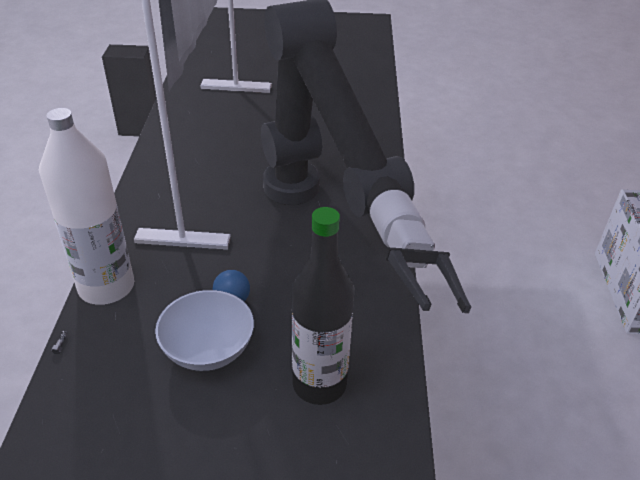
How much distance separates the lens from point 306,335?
802 mm

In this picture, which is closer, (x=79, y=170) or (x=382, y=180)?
(x=79, y=170)

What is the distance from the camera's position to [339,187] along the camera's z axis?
4.110ft

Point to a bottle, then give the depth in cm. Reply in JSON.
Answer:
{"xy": [322, 316], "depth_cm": 77.1}

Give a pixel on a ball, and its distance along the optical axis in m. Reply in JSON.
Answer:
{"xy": [233, 284], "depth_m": 0.983}

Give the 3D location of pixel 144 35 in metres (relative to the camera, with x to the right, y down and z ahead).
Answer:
(-0.935, -1.090, 3.509)

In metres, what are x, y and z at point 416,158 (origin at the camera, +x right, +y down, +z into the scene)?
(0.397, -0.336, 2.711)

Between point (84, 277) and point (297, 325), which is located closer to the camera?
point (297, 325)

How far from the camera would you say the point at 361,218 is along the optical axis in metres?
1.186

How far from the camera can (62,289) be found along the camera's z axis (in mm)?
2117

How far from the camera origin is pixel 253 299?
3.387 feet

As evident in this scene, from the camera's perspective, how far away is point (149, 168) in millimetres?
1285

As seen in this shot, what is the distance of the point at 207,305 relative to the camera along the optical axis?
38.65 inches

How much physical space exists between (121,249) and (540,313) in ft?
4.925

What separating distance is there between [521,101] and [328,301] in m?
2.597

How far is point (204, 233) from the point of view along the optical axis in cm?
112.8

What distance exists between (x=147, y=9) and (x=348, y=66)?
83.0 cm

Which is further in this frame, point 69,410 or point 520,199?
point 520,199

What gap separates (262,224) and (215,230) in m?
0.083
